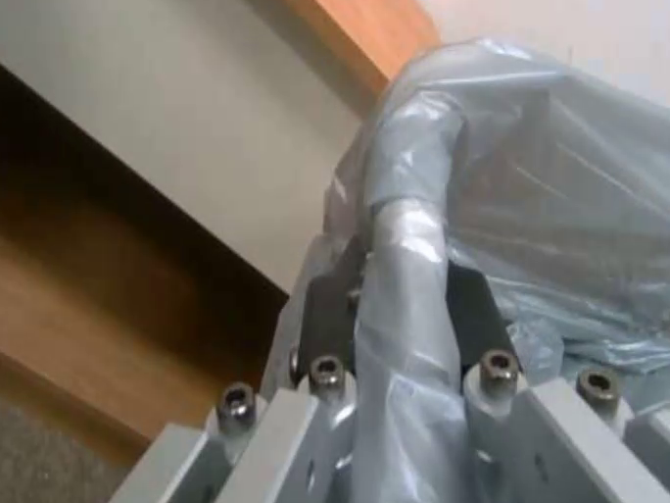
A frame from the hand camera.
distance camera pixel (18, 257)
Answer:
0.505 m
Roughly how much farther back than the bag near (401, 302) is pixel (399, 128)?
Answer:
0.030 m
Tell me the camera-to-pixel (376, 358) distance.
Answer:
0.111 m
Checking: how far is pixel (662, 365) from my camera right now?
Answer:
0.199 m
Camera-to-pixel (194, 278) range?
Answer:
0.654 m
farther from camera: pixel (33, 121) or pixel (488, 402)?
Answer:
Pixel (33, 121)
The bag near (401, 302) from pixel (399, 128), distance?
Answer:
0.048 m
